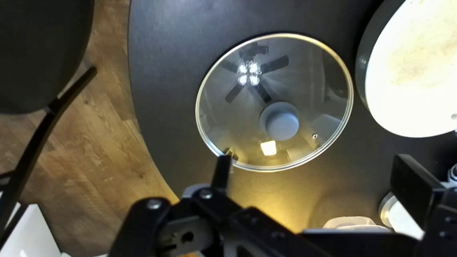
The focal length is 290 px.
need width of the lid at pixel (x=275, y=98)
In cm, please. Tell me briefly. I'd estimate 26.2 centimetres.
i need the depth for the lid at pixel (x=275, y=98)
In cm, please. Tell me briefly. About 48.7 centimetres from the camera.
